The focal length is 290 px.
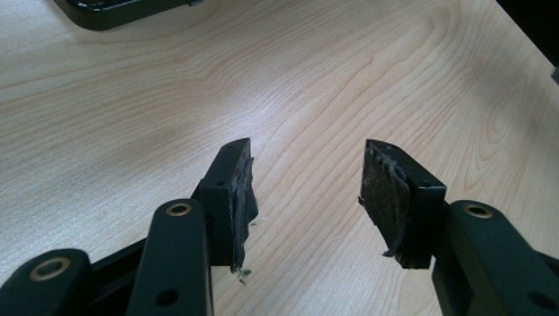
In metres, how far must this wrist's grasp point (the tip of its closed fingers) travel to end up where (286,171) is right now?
0.052

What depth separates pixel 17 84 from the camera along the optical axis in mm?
125

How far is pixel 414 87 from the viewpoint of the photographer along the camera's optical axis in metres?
0.250

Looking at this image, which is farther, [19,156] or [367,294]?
[367,294]

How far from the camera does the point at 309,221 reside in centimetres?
15.8

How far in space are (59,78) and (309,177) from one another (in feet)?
0.444

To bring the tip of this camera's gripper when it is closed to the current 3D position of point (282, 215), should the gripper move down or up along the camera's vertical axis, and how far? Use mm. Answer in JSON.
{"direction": "down", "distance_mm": 24}

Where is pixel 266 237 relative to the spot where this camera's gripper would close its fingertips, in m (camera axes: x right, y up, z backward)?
(-0.016, -0.034, -0.032)

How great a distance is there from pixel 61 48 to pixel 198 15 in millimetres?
79

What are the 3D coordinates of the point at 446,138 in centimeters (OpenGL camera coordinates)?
(14.2, 1.6, -24.0)

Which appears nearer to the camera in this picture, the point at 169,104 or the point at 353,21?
the point at 169,104

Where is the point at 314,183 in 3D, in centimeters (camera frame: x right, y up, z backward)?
(2.1, -1.6, -16.8)

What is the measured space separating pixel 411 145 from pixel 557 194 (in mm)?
191

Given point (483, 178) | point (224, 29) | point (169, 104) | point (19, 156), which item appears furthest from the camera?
point (483, 178)

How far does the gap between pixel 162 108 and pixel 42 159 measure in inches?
2.18

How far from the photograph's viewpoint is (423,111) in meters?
0.242

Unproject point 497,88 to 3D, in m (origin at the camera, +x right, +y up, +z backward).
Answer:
(0.245, 0.076, -0.316)

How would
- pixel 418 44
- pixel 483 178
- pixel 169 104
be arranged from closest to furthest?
pixel 169 104, pixel 483 178, pixel 418 44

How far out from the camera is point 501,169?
0.845 feet

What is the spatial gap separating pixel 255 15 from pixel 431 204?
0.181 metres

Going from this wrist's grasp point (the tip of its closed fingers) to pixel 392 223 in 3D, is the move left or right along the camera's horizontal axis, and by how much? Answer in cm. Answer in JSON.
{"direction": "right", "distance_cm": 2.2}

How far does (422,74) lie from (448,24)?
0.118 metres

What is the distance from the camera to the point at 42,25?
5.46 inches

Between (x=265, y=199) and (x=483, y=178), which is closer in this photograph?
(x=265, y=199)

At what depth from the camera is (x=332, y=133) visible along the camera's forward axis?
0.622ft

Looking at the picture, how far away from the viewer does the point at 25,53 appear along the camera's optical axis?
131 mm

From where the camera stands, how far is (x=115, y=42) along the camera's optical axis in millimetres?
151
